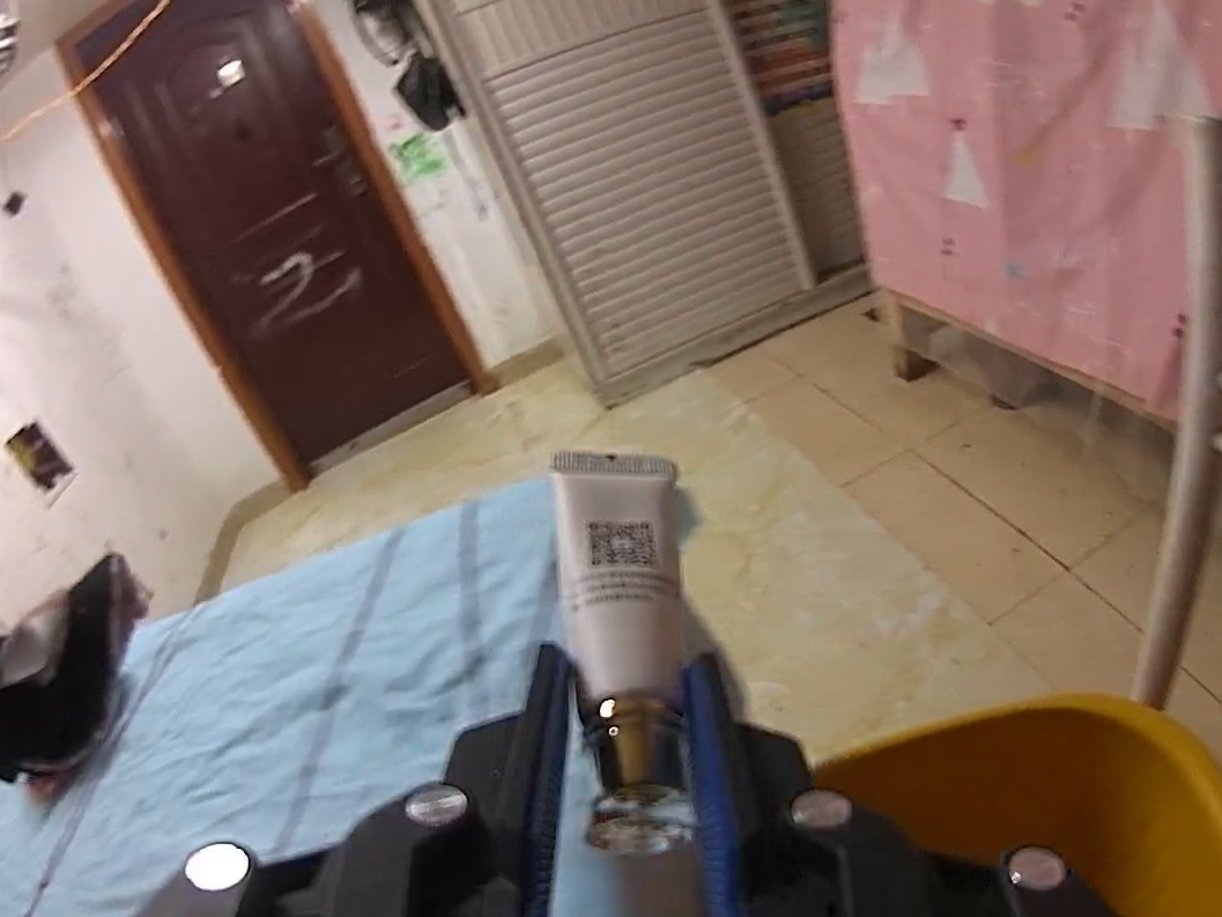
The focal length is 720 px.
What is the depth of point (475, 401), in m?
2.58
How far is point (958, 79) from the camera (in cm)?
102.3
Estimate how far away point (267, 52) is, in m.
1.86
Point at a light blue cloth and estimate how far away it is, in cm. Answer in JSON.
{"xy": [312, 694], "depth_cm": 27.1}
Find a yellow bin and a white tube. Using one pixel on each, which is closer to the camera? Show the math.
Yellow bin: at (1109, 782), depth ~ 25.6 cm
White tube: at (614, 505), depth ~ 13.9 cm
Compare the depths: 13.9 < 25.6
Closer: white tube
